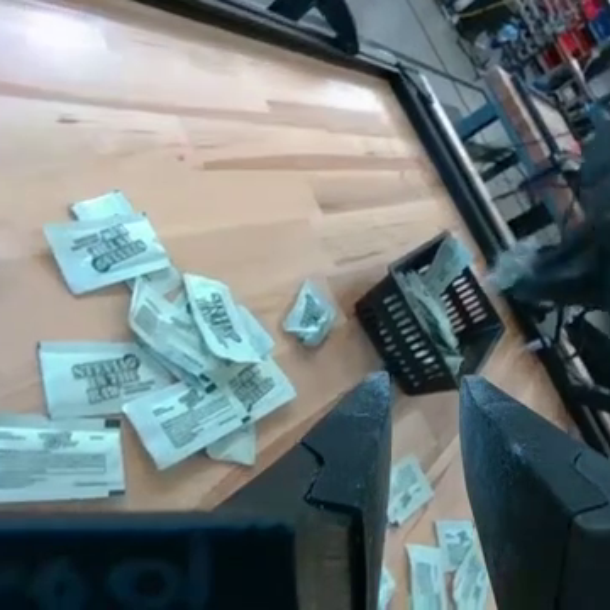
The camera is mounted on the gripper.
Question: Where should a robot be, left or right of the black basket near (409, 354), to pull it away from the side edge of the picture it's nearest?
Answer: left

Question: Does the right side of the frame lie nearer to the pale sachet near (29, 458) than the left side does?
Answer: no

